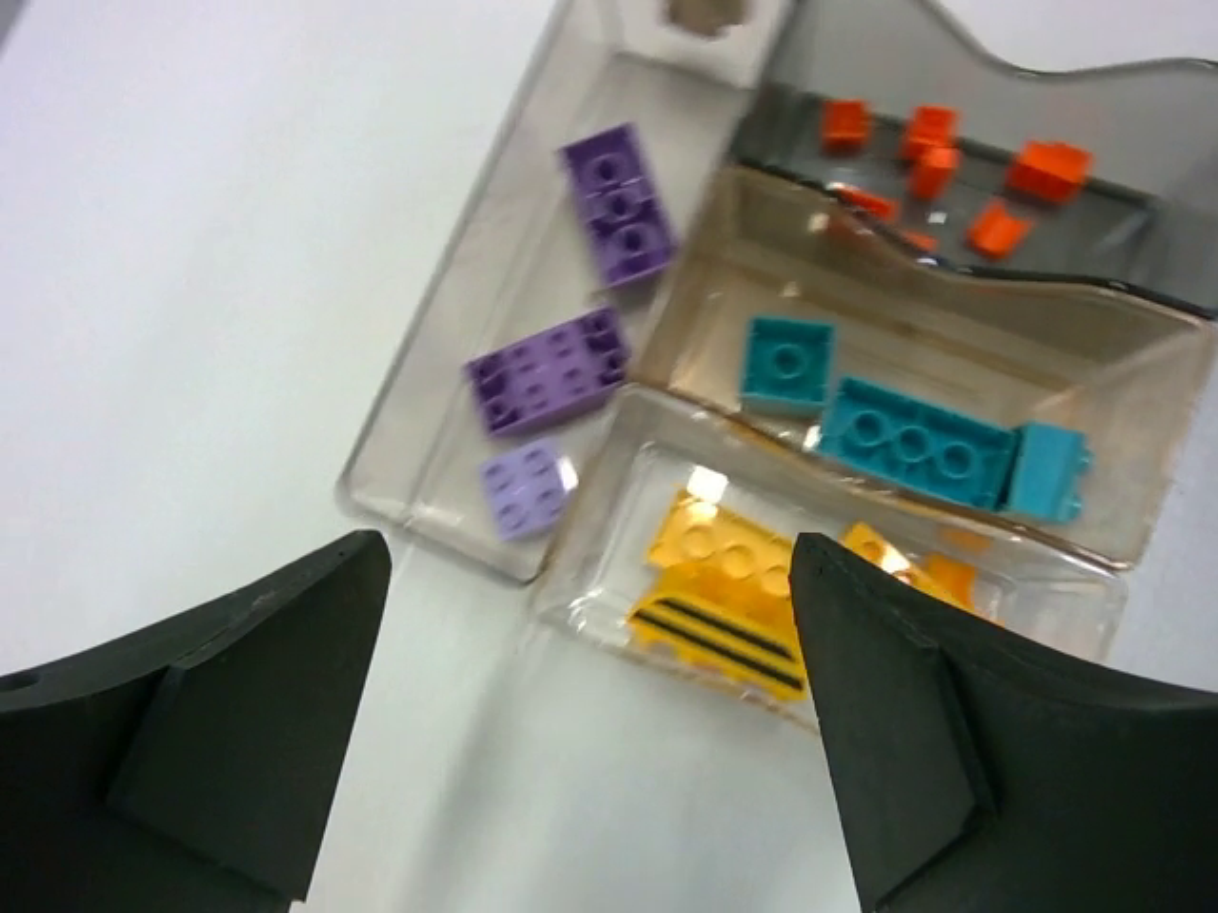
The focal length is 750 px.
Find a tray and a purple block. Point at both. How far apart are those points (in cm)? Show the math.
Tray: at (1093, 360), depth ≈ 26.4 cm
Purple block: at (619, 208), depth ≈ 29.5 cm
Gap across the image ≈ 18.2 cm
Depth gap = 29.5 - 26.4 = 3.1 cm
Total distance = √(gap across the image² + depth gap²) = √(18.2² + 3.1²) = 18.5 cm
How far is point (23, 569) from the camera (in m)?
0.324
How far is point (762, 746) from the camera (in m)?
0.276
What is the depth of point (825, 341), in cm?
27.4
